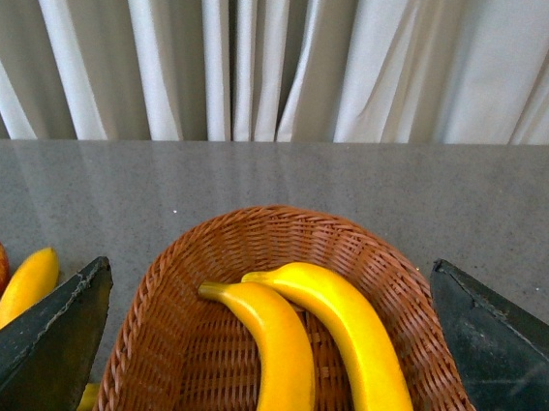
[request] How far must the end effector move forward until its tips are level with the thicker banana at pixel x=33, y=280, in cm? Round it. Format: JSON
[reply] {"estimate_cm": 19}
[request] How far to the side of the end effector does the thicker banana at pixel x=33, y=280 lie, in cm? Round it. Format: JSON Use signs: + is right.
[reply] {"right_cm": -20}
